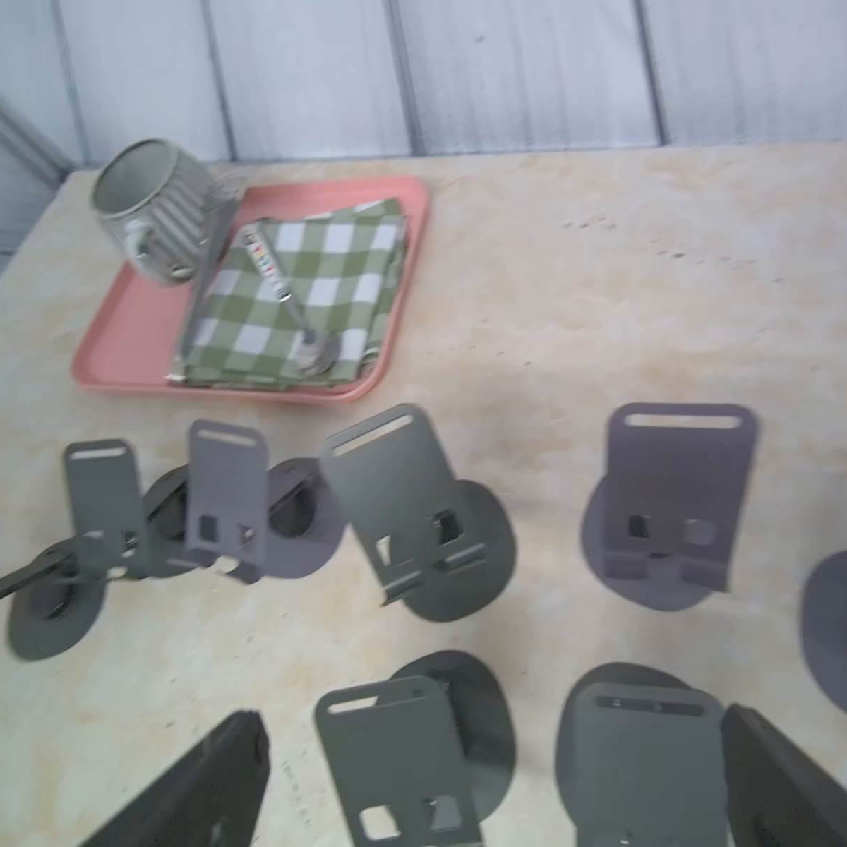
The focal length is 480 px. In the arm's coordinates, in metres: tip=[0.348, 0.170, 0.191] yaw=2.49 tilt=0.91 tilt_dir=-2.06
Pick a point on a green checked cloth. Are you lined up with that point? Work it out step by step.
Green checked cloth: at (337, 251)
Going straight down, the gripper lands at: (569, 700)
Offset right in the picture ≈ -0.176 m
Offset up in the picture ≈ 0.318 m
Picture right, in the arm's axes = (cos(yaw), sin(yaw)) = (cos(2.49), sin(2.49)) = (-0.795, 0.606)
Picture up, in the arm's axes = (-sin(yaw), cos(yaw)) = (-0.606, -0.795)
Move = offset right × picture right + offset up × picture up = -0.176 × (-0.795, 0.606) + 0.318 × (-0.606, -0.795) = (-0.053, -0.359) m
Target = tip + move = (0.348, 0.170) + (-0.053, -0.359) = (0.295, -0.189) m
Length of the move = √((-0.053)² + (-0.359)²) = 0.363 m
Lined up (within 0.02 m)? 0.363 ≥ 0.02, so no
